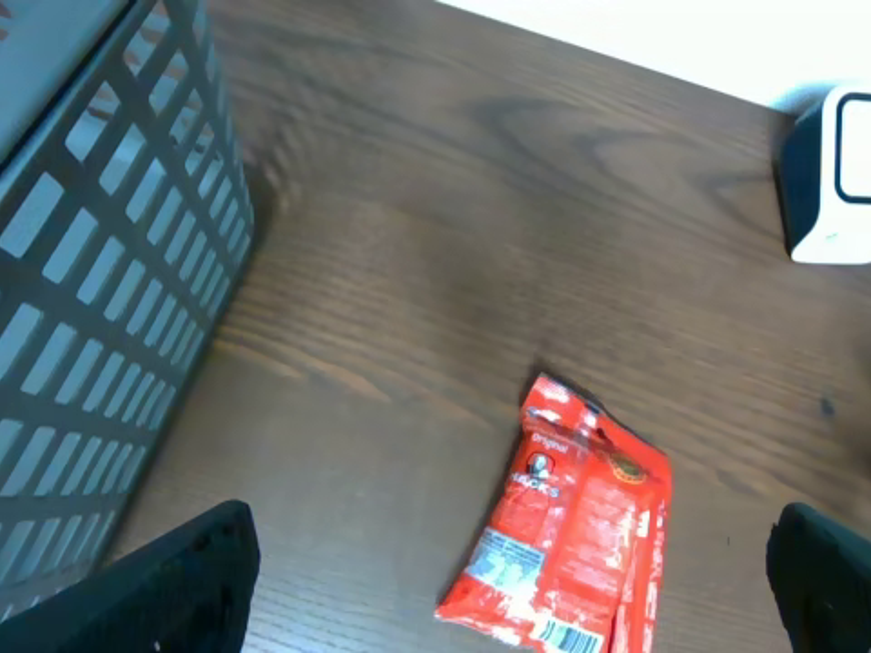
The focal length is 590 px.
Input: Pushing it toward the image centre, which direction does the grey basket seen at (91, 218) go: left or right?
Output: right
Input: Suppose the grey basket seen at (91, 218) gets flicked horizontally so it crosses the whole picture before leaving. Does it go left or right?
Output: right
